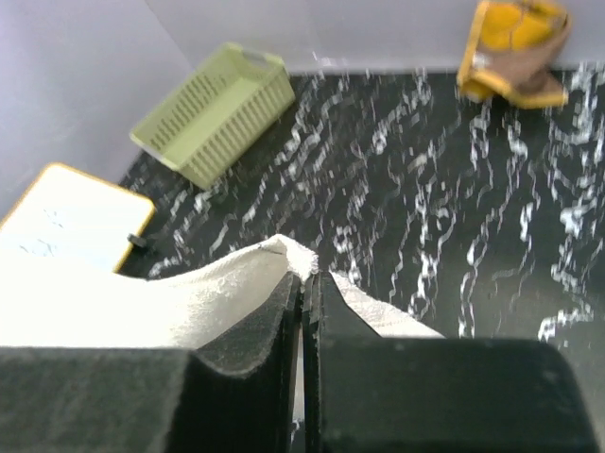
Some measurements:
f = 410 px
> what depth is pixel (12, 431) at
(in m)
0.031 m.
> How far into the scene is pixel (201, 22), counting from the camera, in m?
0.931 m.
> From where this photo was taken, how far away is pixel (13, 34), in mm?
748 mm.
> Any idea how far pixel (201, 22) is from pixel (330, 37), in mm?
317 mm.
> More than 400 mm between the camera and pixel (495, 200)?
Yes.
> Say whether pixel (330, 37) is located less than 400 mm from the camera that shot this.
No.
